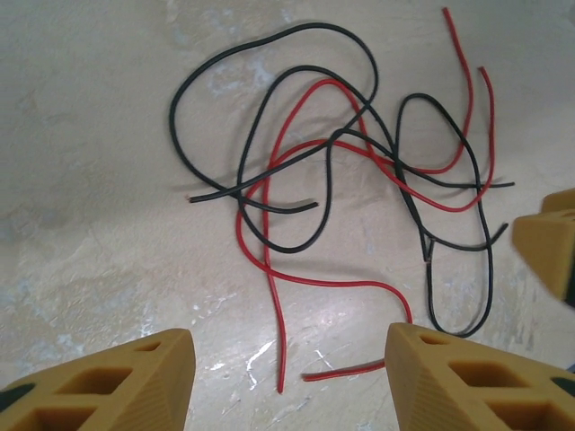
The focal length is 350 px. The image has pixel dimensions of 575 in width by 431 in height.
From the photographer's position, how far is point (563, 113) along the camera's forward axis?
0.33 metres

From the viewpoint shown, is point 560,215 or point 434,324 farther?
point 434,324

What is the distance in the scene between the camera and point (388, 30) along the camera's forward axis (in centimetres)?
25.1

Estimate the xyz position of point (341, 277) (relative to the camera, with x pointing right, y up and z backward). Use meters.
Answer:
(0.039, -0.043, -0.235)

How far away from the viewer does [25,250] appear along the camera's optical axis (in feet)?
0.55

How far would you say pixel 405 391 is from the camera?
0.08 metres

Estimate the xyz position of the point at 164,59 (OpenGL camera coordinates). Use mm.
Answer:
(-66, 85, -192)

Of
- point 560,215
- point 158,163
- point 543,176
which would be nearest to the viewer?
point 560,215

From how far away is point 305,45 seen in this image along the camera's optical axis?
0.23 meters

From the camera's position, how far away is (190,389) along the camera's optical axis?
0.09 metres

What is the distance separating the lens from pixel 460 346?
0.08 m

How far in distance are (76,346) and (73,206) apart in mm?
71

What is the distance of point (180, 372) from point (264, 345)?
0.449 ft

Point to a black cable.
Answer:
(269, 40)

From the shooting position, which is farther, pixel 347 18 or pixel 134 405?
pixel 347 18

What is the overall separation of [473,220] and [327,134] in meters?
0.15

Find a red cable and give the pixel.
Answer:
[269,269]

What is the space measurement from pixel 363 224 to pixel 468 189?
0.10 meters

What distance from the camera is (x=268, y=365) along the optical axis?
21.4cm
